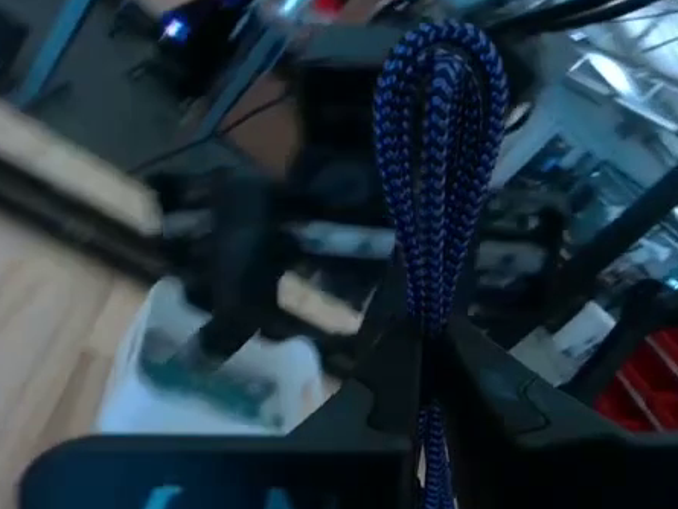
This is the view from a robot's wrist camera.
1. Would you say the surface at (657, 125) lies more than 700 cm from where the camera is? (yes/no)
No
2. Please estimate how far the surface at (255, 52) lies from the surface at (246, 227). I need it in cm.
215.5
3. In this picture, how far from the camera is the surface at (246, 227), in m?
0.199
